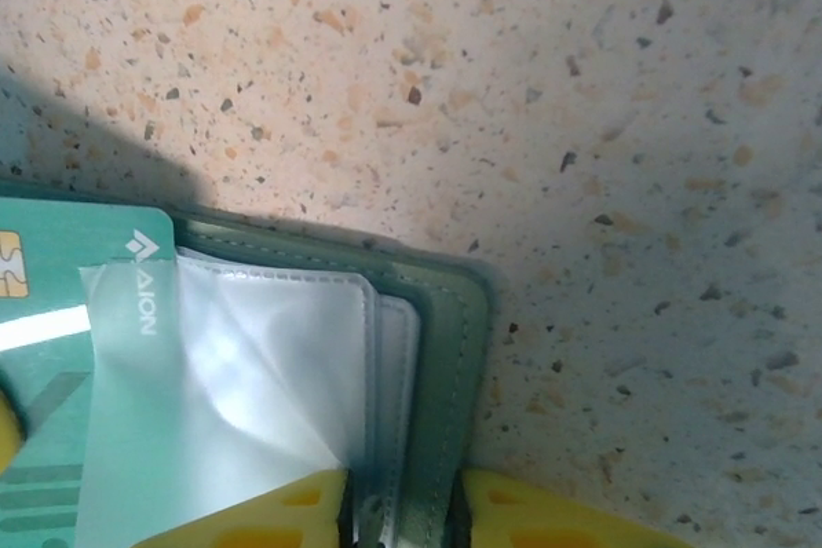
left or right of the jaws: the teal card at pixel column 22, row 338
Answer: left
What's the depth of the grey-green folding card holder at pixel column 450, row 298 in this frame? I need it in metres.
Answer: 0.080 m
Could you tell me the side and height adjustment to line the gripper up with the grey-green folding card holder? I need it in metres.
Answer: right 0.007 m; up 0.036 m
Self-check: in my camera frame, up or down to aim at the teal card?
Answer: up
